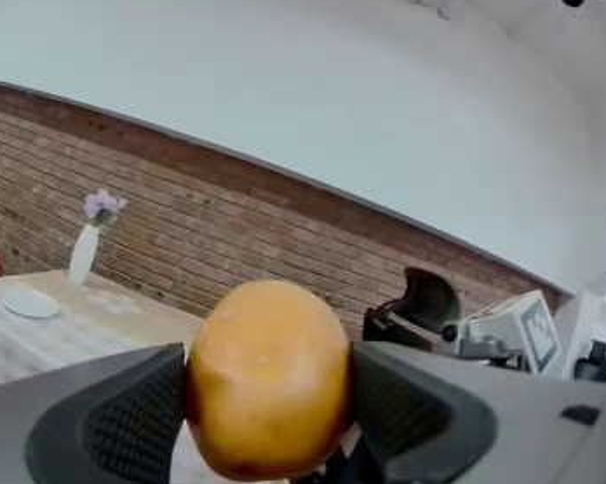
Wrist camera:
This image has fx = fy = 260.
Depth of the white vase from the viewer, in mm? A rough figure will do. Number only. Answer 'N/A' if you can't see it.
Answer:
722
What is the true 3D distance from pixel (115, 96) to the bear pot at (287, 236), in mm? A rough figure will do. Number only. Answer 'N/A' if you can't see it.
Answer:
N/A
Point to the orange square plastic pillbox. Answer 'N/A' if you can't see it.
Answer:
N/A
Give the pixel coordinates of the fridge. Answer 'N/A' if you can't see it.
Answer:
N/A
